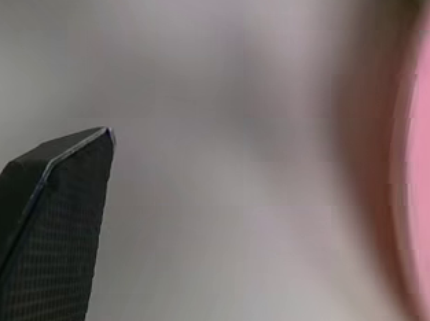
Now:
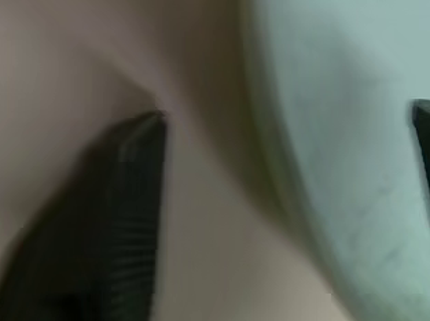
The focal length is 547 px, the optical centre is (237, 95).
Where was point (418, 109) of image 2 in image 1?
on the gripper
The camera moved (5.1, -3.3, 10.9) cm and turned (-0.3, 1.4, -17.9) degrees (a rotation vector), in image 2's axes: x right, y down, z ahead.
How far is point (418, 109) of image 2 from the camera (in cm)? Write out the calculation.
Same point in image 1: it moves with the camera, so can't triangulate
Depth by eye ~ 10.0 cm
